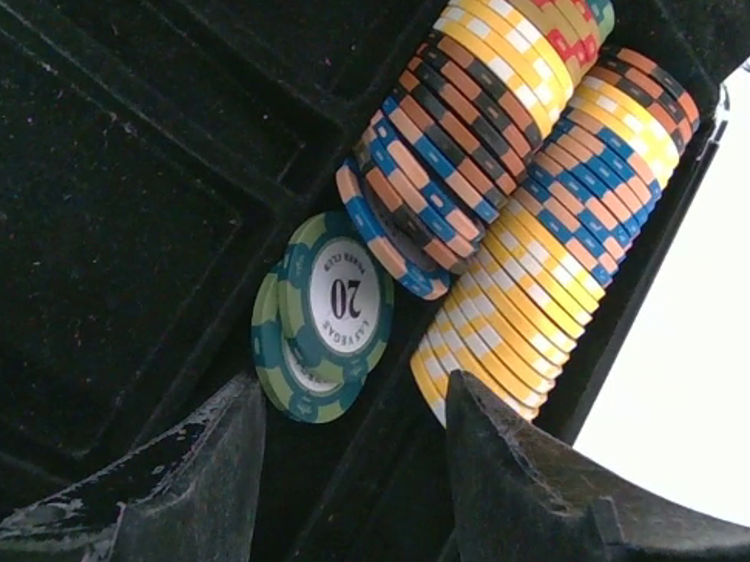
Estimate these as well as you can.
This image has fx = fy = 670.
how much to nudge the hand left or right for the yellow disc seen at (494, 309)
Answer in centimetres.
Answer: 3.4 right
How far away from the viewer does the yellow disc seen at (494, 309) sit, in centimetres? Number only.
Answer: 16.3
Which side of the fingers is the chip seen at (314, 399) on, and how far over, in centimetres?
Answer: 0.9 left
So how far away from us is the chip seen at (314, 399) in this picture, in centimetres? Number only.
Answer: 14.9
